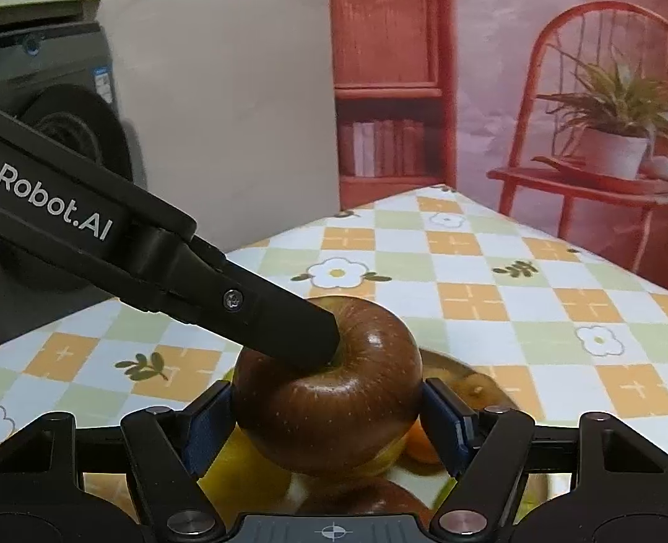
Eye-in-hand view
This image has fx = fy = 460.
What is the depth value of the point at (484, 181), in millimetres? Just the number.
794
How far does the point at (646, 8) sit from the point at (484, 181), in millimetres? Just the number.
465
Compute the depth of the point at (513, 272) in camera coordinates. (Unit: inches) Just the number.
16.3
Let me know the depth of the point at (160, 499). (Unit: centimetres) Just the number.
6.1
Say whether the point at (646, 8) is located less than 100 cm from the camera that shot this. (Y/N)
Y
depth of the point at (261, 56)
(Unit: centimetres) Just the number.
101.3
